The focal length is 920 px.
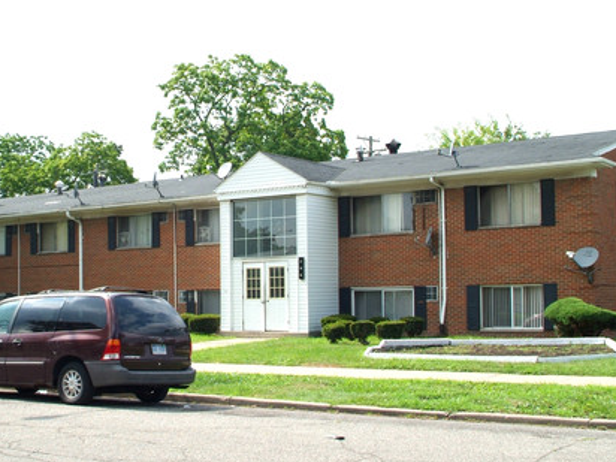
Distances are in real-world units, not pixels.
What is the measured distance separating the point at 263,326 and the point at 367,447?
61.7 ft

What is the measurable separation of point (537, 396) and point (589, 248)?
11.8 metres

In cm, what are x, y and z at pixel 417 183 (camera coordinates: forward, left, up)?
(2669, -315, 137)

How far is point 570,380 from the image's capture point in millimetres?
15035

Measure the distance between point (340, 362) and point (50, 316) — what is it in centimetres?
658

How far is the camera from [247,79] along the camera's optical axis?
180 feet

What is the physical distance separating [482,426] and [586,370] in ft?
17.3

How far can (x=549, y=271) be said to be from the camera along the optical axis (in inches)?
976

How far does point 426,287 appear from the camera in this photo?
87.6ft

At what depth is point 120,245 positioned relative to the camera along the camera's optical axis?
3341 cm

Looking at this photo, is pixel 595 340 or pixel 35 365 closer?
pixel 35 365

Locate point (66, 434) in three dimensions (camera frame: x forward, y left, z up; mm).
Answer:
(10468, 2816, -2372)

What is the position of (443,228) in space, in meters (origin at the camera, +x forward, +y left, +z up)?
(26.37, -3.84, 0.08)

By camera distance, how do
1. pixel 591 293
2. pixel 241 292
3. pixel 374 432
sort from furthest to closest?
pixel 241 292 → pixel 591 293 → pixel 374 432

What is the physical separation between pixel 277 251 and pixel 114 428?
1728cm

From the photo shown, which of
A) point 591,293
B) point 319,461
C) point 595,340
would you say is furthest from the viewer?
point 591,293

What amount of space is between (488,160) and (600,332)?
6392 mm

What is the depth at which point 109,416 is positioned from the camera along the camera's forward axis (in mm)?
12216

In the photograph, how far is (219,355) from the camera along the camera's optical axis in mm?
20685

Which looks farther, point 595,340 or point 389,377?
point 595,340

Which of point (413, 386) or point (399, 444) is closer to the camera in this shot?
point (399, 444)

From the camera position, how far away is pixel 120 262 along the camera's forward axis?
109 ft

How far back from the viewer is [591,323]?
21.5 m
